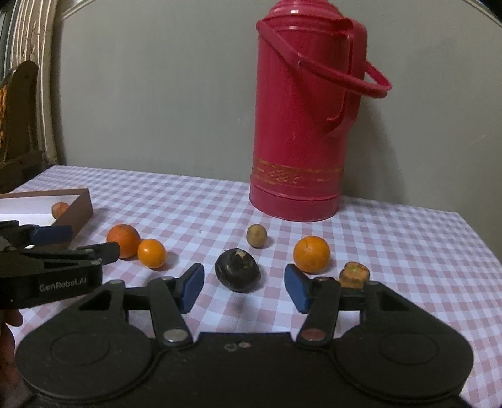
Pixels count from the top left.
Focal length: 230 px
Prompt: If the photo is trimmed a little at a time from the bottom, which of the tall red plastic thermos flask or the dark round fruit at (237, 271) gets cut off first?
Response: the dark round fruit

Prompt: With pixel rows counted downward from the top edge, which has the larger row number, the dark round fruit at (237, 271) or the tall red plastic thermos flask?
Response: the dark round fruit

